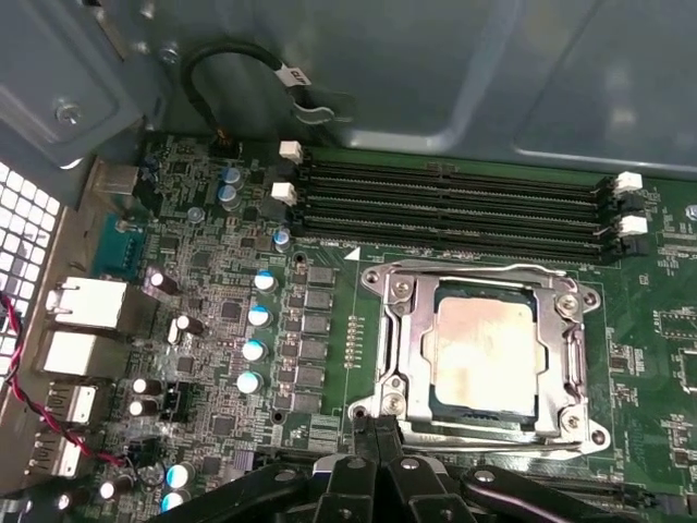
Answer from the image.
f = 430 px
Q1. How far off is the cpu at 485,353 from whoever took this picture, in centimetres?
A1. 17.0

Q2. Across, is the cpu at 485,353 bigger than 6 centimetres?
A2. No.

